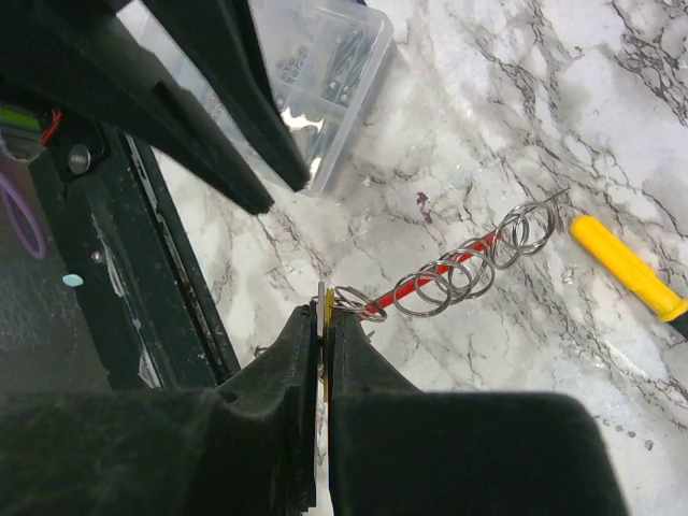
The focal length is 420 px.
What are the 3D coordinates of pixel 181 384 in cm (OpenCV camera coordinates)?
(-16.0, 11.9, 40.3)

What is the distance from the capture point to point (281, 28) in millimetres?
349

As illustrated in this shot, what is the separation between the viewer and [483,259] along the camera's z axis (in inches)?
11.88

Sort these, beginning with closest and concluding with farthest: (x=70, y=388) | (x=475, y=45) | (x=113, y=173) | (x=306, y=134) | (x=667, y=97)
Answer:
(x=667, y=97) < (x=475, y=45) < (x=306, y=134) < (x=113, y=173) < (x=70, y=388)

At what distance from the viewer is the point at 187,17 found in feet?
0.301

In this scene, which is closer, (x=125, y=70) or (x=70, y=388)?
(x=125, y=70)

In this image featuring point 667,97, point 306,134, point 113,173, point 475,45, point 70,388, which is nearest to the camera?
point 667,97

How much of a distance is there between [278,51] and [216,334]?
0.256 meters

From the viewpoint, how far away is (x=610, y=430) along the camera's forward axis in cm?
28.2

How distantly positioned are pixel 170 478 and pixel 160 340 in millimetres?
419

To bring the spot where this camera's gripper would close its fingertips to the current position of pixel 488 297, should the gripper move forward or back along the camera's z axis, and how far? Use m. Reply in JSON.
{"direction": "forward", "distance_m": 0.156}

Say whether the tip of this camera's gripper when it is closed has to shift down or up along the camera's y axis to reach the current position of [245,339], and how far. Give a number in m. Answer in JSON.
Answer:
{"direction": "down", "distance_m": 0.050}

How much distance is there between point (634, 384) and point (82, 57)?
1.097ft

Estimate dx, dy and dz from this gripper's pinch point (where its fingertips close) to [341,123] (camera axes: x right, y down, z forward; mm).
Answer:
(2, -117, 148)

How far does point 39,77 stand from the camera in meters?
0.090

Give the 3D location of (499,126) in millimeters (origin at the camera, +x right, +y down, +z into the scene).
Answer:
(108, -96, 298)

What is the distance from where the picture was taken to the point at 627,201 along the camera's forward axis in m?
0.273

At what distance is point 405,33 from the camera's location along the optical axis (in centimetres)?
31.8

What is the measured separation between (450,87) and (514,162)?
73 mm

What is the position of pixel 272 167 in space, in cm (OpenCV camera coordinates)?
(-2.3, -2.9, 12.9)

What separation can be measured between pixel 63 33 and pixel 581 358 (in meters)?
0.318

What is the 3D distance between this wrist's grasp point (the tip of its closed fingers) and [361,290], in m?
0.189

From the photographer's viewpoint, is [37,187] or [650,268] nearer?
[650,268]

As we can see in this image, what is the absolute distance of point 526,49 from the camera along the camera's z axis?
0.290 metres

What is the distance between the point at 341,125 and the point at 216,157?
0.631 ft

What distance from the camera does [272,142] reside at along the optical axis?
12.2cm

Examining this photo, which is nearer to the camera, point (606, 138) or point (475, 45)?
point (606, 138)
